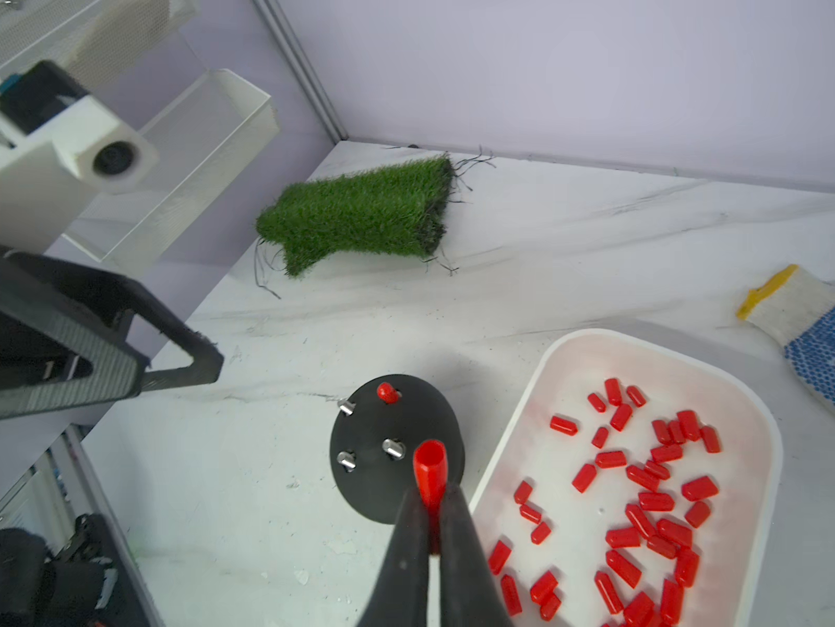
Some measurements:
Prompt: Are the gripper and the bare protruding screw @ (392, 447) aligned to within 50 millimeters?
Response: Nope.

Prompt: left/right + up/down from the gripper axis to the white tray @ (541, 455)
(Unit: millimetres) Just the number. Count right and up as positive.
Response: [104, -178]

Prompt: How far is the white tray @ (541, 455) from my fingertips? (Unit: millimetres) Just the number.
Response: 271

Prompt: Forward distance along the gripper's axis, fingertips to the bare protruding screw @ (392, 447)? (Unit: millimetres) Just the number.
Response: 131

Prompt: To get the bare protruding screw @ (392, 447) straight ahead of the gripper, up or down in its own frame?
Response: down

